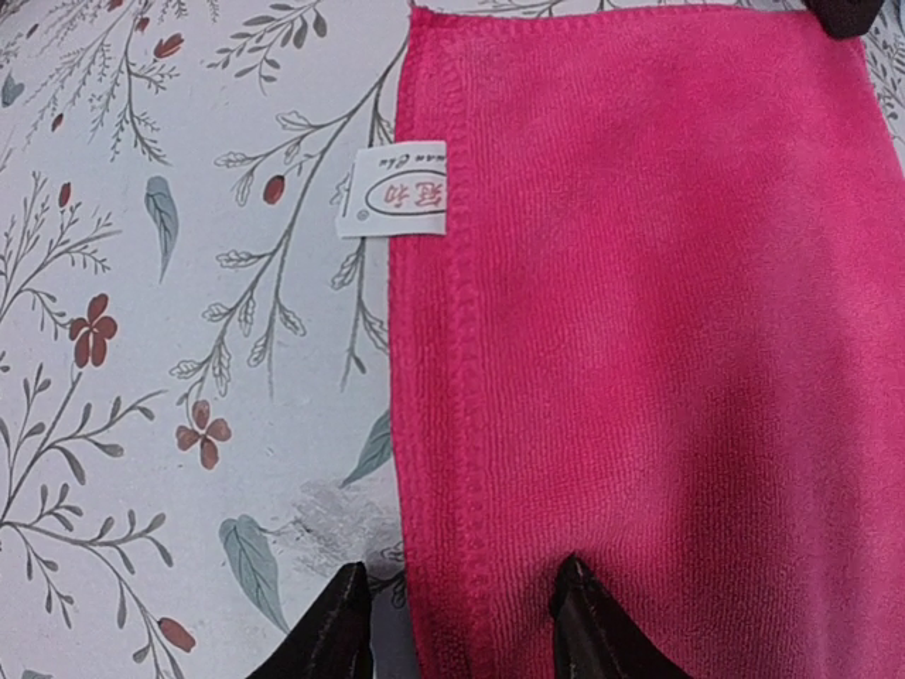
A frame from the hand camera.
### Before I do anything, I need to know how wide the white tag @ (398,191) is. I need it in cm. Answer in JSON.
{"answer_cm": 2.3}

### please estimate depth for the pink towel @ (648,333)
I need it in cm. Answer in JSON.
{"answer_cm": 9.9}

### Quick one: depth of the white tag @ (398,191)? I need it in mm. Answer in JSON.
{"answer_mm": 111}

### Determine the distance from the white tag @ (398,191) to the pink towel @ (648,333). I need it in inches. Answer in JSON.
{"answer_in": 2.6}

